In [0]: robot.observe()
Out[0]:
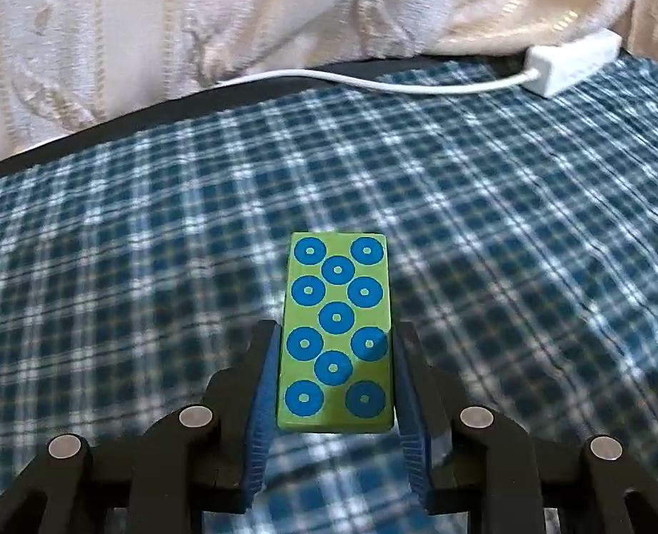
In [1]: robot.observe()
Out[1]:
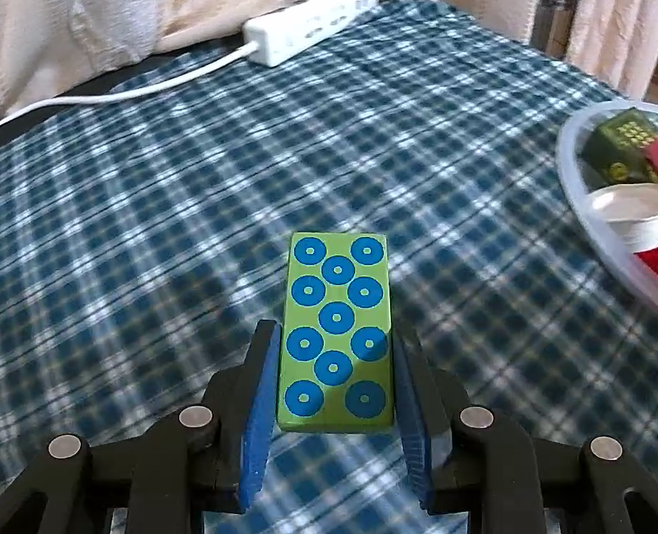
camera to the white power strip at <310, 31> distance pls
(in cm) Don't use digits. thirty-nine centimetres
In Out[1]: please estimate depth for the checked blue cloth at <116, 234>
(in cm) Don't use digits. twenty-six centimetres
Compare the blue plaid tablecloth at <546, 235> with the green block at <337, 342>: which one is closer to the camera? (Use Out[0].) the green block
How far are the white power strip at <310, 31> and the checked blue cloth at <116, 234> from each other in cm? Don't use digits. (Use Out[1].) twenty-eight centimetres
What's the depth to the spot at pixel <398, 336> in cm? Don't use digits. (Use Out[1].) eleven centimetres
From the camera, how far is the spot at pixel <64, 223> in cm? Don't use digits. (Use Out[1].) twenty-six centimetres
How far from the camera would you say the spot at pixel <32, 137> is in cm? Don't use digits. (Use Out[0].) thirty-five centimetres
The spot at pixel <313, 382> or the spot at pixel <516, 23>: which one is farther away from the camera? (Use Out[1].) the spot at pixel <516, 23>
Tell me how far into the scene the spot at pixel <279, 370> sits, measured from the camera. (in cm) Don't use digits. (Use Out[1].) eleven centimetres
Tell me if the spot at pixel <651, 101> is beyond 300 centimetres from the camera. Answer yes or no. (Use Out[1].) no
